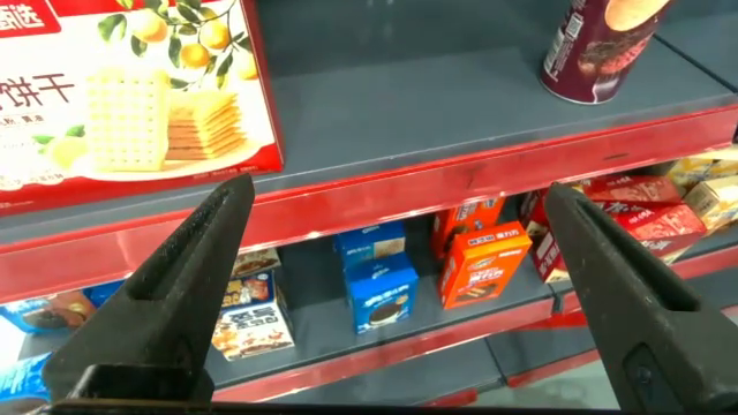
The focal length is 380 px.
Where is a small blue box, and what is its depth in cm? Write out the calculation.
Location: (383, 278)
Opposite edges: (350, 300), (416, 284)
Apparent size = sqrt((416 - 350)^2 + (300 - 284)^2) = 68 px
Physical size: about 9.8 cm
Depth = focal length * physical size / apparent size = 380 * 9.8 / 68 = 54.8 cm
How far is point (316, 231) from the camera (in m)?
0.29
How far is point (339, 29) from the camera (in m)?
0.40
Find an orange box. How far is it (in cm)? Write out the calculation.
Location: (488, 253)
Opposite edges: (443, 274), (525, 254)
Apparent size = sqrt((525 - 443)^2 + (274 - 254)^2) = 84 px
Physical size: about 12.3 cm
Depth = focal length * physical size / apparent size = 380 * 12.3 / 84 = 55.6 cm
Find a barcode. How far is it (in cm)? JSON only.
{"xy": [574, 22], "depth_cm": 28.6}
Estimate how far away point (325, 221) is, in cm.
28.6
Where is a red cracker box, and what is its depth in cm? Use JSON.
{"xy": [136, 113], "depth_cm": 21.3}
